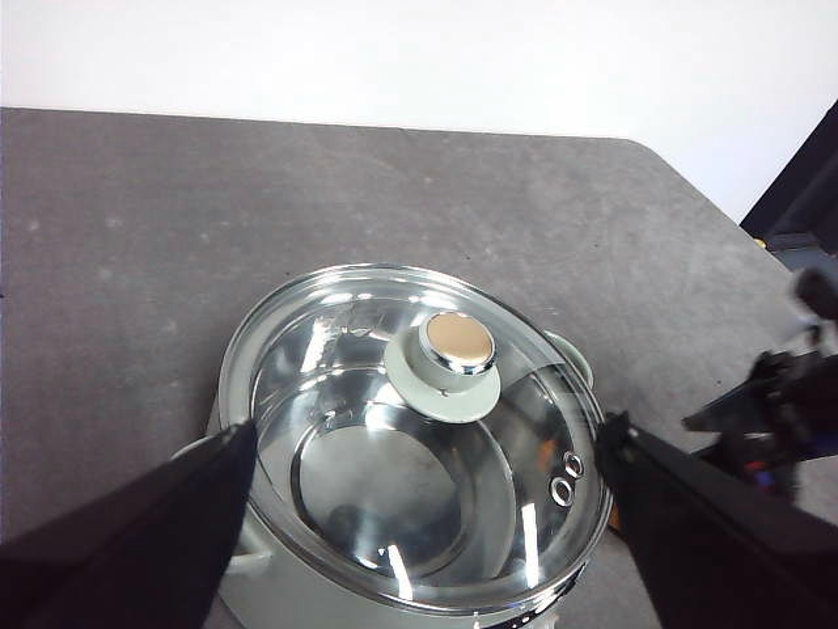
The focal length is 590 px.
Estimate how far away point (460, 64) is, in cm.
87.2
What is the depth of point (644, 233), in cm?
91.3
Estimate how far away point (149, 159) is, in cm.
65.9
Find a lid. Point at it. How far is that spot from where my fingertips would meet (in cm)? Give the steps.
Where the fingertips would meet: at (428, 435), depth: about 13.3 cm
Lid: at (426, 472), depth: about 46.2 cm
Ahead = object depth - fingertip depth = 46.2 - 13.3 = 32.9 cm
Right of the fingertips: about -0.2 cm
Down from the fingertips: about 9.5 cm
Straight-line distance = sqrt(ahead^2 + right^2 + down^2) = sqrt(32.9^2 + (-0.2)^2 + 9.5^2) = 34.2 cm
